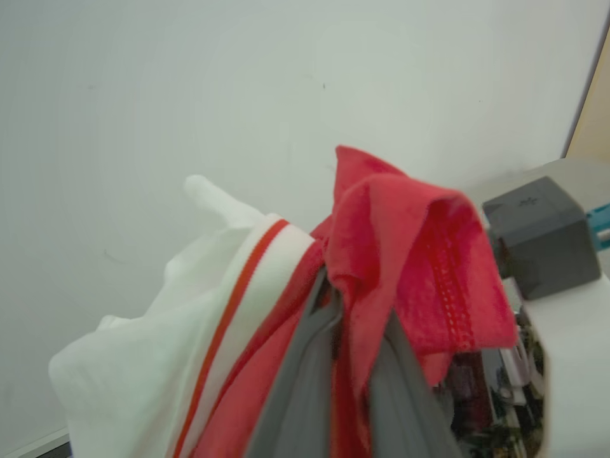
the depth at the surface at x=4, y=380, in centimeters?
Roughly 48.1 cm.
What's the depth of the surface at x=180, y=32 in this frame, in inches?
Close to 17.7 in.
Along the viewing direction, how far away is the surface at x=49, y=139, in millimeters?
Around 418 mm.
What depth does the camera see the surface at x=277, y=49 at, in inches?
The depth is 20.8 in.
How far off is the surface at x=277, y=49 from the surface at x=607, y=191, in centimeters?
Best guess: 90.7 cm.
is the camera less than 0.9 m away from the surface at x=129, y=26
Yes.
